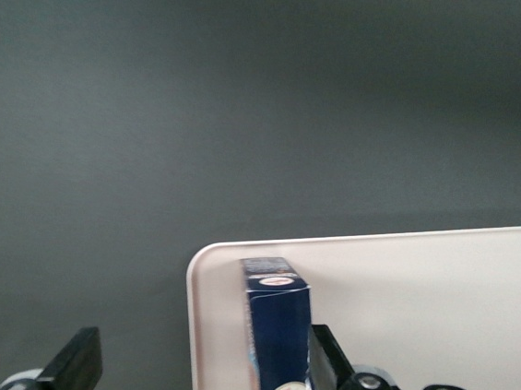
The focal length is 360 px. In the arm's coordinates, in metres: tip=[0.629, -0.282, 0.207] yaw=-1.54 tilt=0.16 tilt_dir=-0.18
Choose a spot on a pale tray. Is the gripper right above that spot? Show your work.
Pale tray: pixel (429, 290)
Spot straight below the gripper: (209, 260)
Error right in the picture ≈ 0.227 m
Error up in the picture ≈ -0.037 m
Picture right, in the arm's axes = (cos(yaw), sin(yaw)) = (cos(-1.54), sin(-1.54)) = (0.031, -1.000)
Picture up, in the arm's axes = (-sin(yaw), cos(yaw)) = (1.000, 0.031)
Move = error right × picture right + error up × picture up = 0.227 × (0.031, -1.000) + (-0.037) × (1.000, 0.031) = (-0.030, -0.228) m
Goal = tip + move = (0.629, -0.282) + (-0.030, -0.228) = (0.599, -0.510) m
Distance to move = √((-0.030)² + (-0.228)²) = 0.230 m
Lined up (within 0.02 m)? 0.230 ≥ 0.02, so no
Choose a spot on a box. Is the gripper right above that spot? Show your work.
Box: pixel (279, 349)
Spot straight below the gripper: (209, 260)
Error right in the picture ≈ 0.049 m
Error up in the picture ≈ -0.044 m
Picture right, in the arm's axes = (cos(yaw), sin(yaw)) = (cos(-1.54), sin(-1.54)) = (0.031, -1.000)
Picture up, in the arm's axes = (-sin(yaw), cos(yaw)) = (1.000, 0.031)
Move = error right × picture right + error up × picture up = 0.049 × (0.031, -1.000) + (-0.044) × (1.000, 0.031) = (-0.042, -0.050) m
Goal = tip + move = (0.629, -0.282) + (-0.042, -0.050) = (0.587, -0.332) m
Distance to move = √((-0.042)² + (-0.050)²) = 0.065 m
Lined up (within 0.02 m)? 0.065 ≥ 0.02, so no
